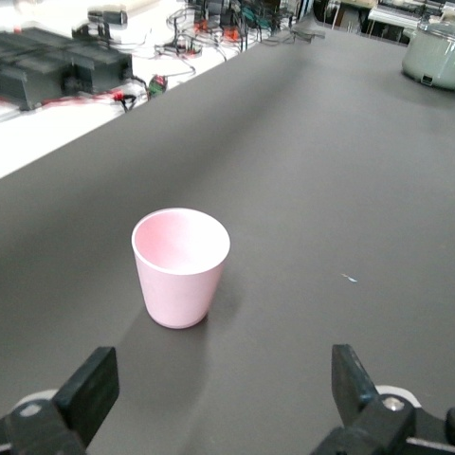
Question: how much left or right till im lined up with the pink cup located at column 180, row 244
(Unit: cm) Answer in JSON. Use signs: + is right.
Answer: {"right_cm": -5.1}

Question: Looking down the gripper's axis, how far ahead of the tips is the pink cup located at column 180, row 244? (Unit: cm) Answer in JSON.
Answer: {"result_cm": 16.6}

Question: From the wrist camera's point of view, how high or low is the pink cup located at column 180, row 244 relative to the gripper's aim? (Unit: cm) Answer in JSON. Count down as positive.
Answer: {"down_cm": -3.7}

